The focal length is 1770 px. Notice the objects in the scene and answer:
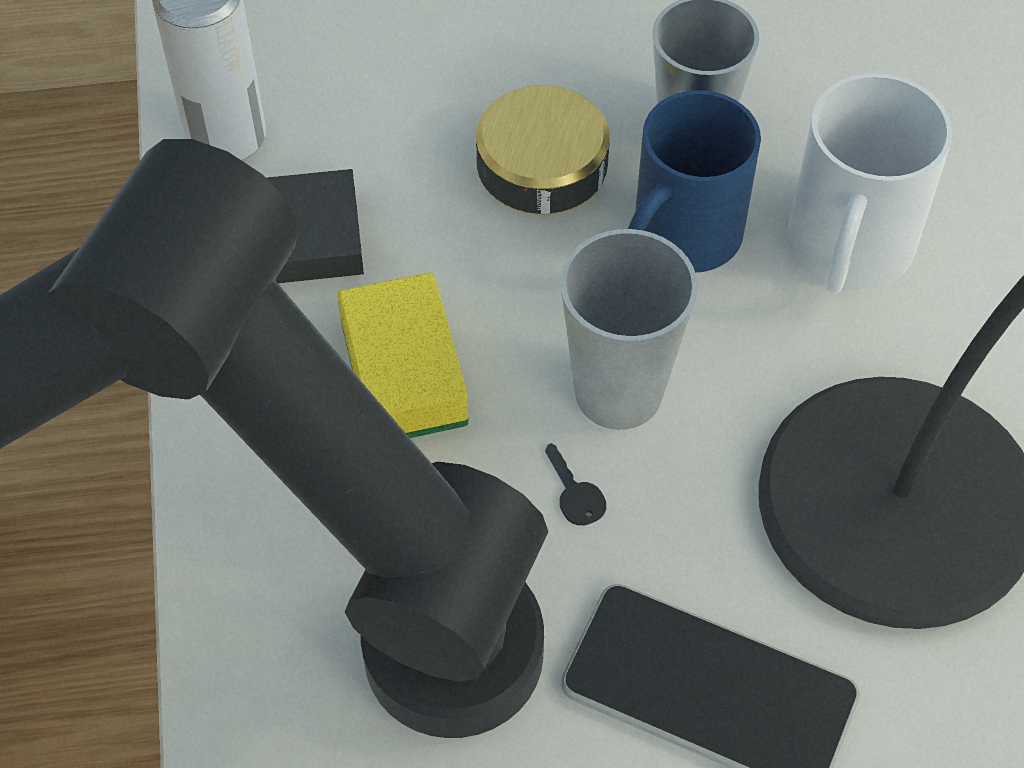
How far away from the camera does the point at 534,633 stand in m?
0.935

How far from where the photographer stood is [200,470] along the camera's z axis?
40.47 inches

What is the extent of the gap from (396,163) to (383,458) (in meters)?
0.392

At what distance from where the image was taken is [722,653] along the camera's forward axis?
37.69 inches

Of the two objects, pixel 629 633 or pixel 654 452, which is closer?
pixel 629 633

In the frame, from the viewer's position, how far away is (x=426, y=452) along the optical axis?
1.034 meters

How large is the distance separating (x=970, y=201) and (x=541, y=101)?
0.927 ft

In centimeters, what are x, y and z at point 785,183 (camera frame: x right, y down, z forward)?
(17.7, -12.9, 114.1)

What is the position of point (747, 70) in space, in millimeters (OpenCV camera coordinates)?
(146, -194, 1095)

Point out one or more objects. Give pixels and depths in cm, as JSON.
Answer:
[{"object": "cup", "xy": [625, 303], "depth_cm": 102.7}, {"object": "key", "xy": [576, 493], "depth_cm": 101.6}]

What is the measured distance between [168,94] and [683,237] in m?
0.366

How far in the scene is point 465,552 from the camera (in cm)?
84.5

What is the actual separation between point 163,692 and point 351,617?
14.9 cm

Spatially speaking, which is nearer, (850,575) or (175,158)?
(175,158)

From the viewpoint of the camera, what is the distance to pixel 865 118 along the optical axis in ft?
3.537

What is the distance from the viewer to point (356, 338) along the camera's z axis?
1.035 m

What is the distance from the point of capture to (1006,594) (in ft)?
3.212

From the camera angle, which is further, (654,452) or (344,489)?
(654,452)
